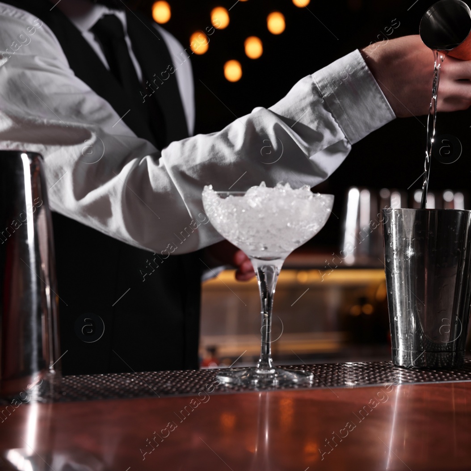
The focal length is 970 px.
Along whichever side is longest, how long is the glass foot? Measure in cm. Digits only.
8.0

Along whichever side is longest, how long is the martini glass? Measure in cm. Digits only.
16.0

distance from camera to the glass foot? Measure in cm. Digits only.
79.4

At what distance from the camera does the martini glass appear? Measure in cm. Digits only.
79.9

